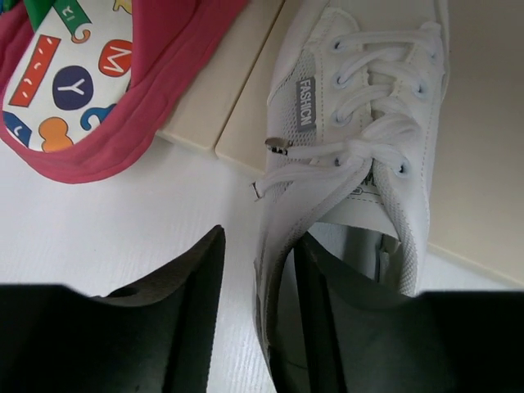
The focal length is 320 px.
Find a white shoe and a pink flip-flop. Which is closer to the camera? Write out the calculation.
White shoe: at (361, 75), depth ≈ 14.7 cm
Pink flip-flop: at (92, 83), depth ≈ 17.2 cm
Comparison: 14.7 < 17.2
Answer: white shoe
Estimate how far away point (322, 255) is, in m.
0.106
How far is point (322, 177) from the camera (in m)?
0.127
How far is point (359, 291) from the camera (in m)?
0.077
